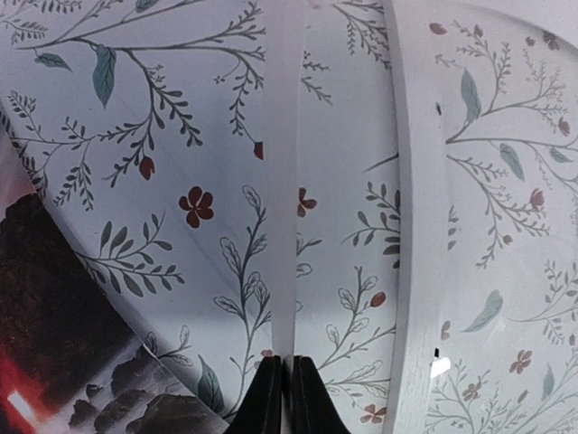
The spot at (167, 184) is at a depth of 5.2 inches.
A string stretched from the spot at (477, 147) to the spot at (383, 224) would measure 2.5 inches.
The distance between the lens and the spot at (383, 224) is 5.1 inches.
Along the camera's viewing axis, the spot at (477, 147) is 5.0 inches out.
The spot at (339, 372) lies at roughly 5.1 inches from the camera.
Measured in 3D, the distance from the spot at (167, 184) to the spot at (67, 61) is 4.1 inches.
